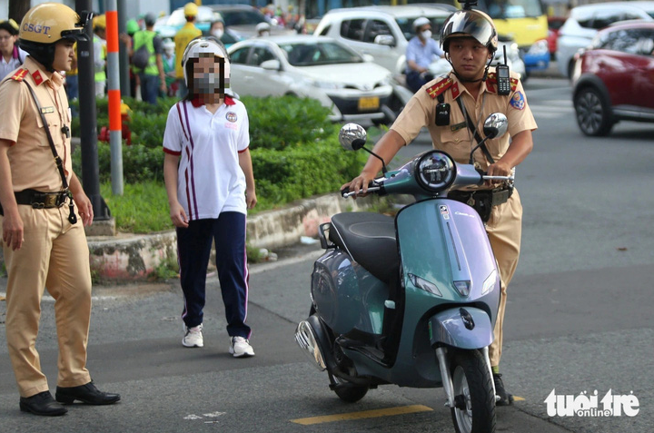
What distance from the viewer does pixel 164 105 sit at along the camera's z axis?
12.6 metres

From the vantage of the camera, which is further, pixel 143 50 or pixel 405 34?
pixel 405 34

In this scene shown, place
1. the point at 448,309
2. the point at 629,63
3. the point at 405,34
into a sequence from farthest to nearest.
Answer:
the point at 405,34, the point at 629,63, the point at 448,309

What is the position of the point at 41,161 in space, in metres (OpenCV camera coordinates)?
(-1.34, -0.26, 4.96)

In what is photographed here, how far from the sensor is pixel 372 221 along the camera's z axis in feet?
16.1

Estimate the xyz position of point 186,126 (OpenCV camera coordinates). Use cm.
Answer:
(-80, -51, 601)

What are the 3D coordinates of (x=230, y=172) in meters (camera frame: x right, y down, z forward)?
(-0.56, -0.26, 6.09)

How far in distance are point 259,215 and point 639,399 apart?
4.45 metres

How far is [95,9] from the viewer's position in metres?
33.7

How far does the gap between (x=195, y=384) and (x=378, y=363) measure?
4.39 feet

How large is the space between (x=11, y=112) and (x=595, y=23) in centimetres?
2116

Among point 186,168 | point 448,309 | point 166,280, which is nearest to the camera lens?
point 448,309

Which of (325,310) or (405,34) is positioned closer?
(325,310)

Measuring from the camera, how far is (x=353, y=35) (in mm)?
22294

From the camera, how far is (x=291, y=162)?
385 inches

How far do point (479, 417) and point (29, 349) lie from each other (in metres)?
2.19

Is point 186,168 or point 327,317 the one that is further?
point 186,168

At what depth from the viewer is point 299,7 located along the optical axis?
141 feet

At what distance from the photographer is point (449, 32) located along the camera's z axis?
192 inches

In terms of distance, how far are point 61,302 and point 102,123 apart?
774 cm

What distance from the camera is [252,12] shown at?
29.9 m

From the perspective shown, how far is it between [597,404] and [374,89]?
12262mm

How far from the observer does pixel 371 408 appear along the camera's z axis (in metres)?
5.14
